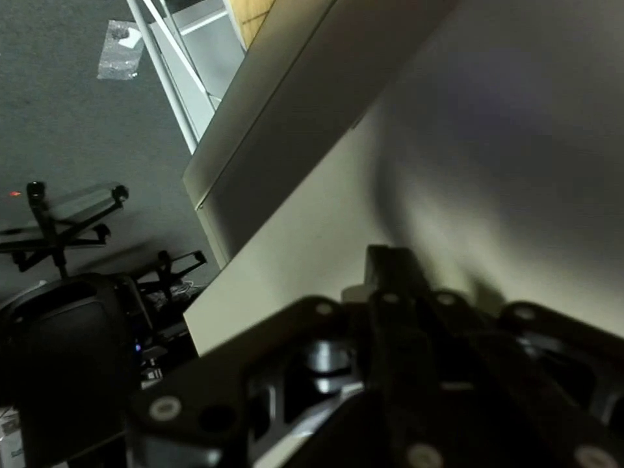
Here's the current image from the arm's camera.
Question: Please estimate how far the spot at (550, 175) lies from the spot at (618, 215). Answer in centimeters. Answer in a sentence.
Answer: The spot at (550, 175) and the spot at (618, 215) sit about 2.0 centimeters from each other.

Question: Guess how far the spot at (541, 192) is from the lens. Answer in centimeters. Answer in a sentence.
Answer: In this image, the depth of the spot at (541, 192) is roughly 14.3 centimeters.

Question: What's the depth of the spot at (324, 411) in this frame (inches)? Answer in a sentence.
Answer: Looking through the camera, the spot at (324, 411) is about 4.7 inches away.

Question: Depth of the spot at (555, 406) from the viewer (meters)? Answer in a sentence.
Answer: Along the camera's viewing axis, the spot at (555, 406) is 0.082 meters out.

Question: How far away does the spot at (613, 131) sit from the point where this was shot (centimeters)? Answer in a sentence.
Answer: The spot at (613, 131) is at a depth of 12.7 centimeters.

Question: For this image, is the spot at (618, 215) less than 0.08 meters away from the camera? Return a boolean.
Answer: False

